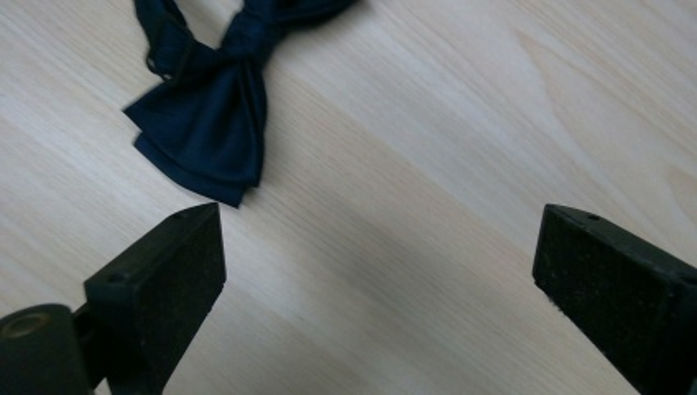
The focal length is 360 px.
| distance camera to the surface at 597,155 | 14.8 cm |
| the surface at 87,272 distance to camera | 14.0 cm |
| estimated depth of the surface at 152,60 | 11.8 cm |
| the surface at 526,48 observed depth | 14.4 cm |
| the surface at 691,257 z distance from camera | 15.2 cm |
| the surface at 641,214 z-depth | 15.0 cm |
